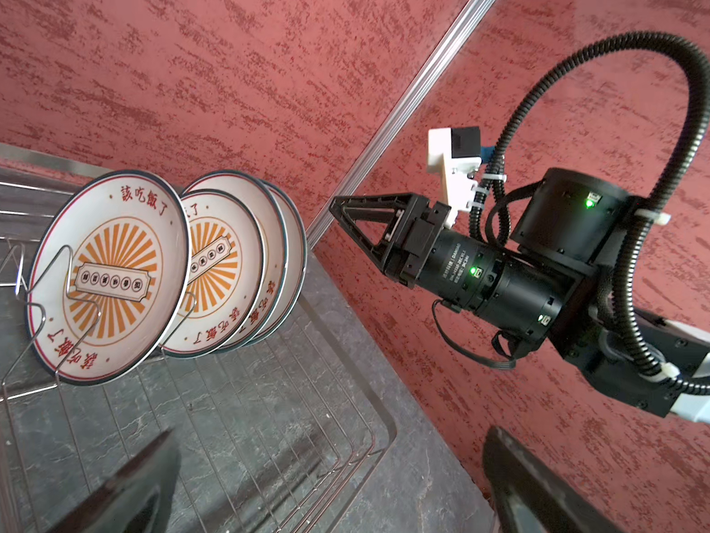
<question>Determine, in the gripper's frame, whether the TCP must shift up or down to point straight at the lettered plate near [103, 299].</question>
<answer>Down</answer>
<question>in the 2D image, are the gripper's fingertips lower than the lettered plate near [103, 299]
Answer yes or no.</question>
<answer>Yes</answer>
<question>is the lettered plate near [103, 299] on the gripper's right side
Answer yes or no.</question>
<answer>No</answer>
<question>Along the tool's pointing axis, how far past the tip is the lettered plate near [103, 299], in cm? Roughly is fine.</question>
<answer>18 cm</answer>
